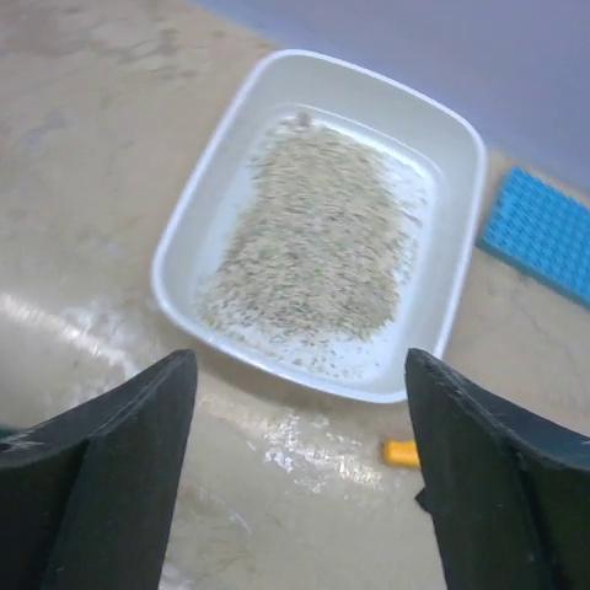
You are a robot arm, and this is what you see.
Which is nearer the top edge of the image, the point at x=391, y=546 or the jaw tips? the jaw tips
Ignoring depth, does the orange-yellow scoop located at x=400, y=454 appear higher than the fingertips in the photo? no
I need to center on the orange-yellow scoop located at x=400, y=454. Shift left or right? right
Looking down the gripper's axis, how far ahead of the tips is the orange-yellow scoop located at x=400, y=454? 4.0 in
